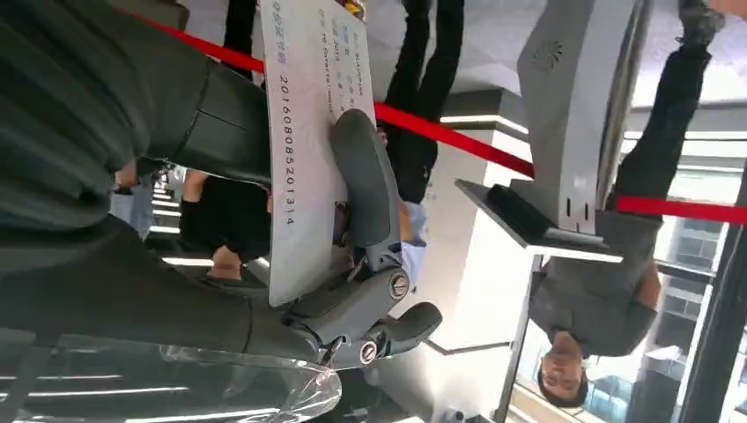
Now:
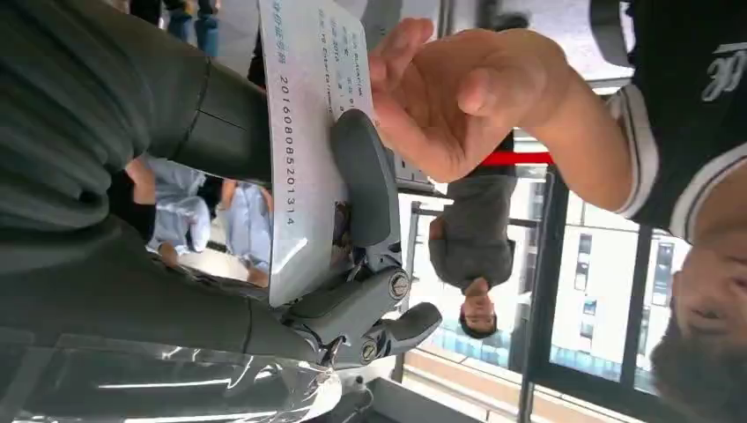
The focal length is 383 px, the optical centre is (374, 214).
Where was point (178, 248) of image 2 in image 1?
hidden
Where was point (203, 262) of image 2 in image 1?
hidden
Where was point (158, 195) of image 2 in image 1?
hidden
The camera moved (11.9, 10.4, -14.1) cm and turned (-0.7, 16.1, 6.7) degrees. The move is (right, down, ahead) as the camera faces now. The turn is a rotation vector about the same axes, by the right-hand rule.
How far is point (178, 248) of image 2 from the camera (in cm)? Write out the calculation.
Match in image 1: hidden, so can't triangulate
Depth ≈ 222.7 cm
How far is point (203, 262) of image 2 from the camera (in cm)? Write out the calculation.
Match in image 1: hidden, so can't triangulate
Depth ≈ 499.4 cm
